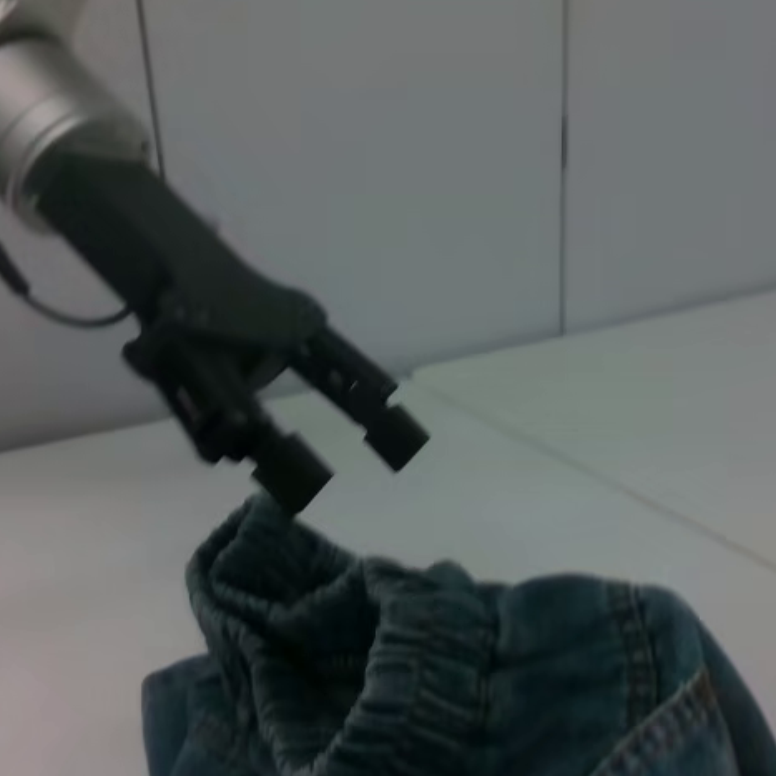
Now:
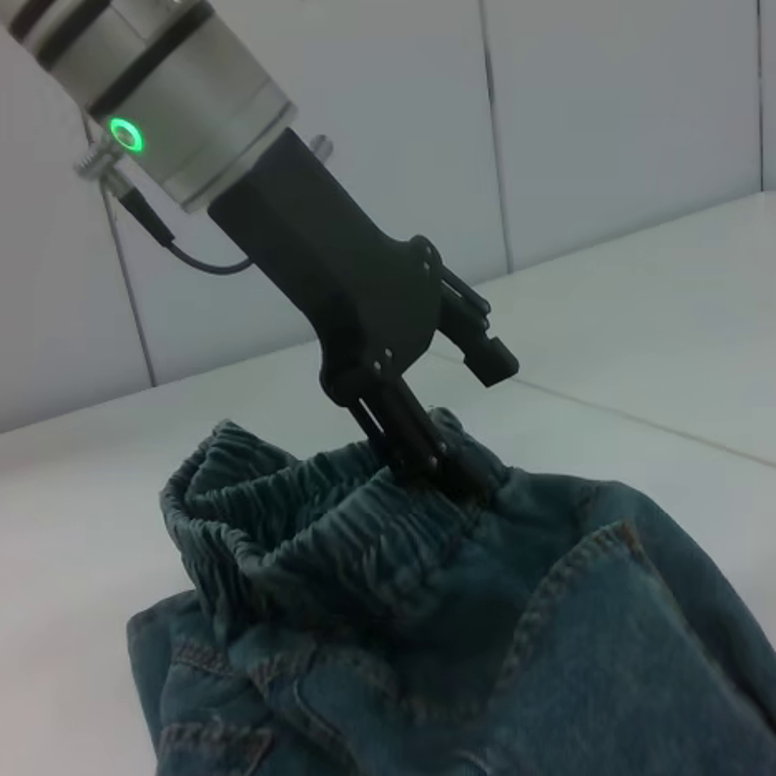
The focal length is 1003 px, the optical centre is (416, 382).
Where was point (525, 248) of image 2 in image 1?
[581, 311]
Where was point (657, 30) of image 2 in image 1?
[739, 107]
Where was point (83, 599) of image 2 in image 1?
[101, 641]
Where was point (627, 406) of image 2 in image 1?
[670, 501]
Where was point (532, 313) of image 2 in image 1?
[581, 382]
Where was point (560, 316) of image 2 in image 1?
[609, 390]
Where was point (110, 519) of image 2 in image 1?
[137, 554]
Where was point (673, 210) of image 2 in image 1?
[734, 287]
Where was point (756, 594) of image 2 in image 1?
out of view
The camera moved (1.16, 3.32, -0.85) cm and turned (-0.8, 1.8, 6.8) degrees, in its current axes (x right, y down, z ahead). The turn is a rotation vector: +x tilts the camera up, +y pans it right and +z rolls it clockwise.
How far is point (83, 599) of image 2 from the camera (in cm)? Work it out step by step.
Match in image 1: (101, 641)
Lens distortion: small
Corrected for the turn = (101, 641) rotated by (0.8, -1.8, -6.8) degrees = (100, 666)
Shift in y = 666 - 599 = 67 px
Pixels from centre = 666 - 382 = 284 px
Depth = (focal length · move down - pixels from centre · move ahead) / shift = (1003 · 3.32 - 284 · (-0.85)) / 67 = (3329.96 - (-241.4)) / 67 = 3571.36 / 67 = 53.3 cm
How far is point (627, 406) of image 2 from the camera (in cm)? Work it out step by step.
Match in image 1: (670, 501)
Lens distortion: small
Corrected for the turn = (670, 501) rotated by (0.8, -1.8, -6.8) degrees = (648, 457)
Shift in y = 457 - 406 = 51 px
Pixels from centre = 457 - 382 = 75 px
Depth = (focal length · move down - pixels from centre · move ahead) / shift = (1003 · 3.32 - 75 · (-0.85)) / 51 = (3329.96 - (-63.75)) / 51 = 3393.71 / 51 = 66.5 cm
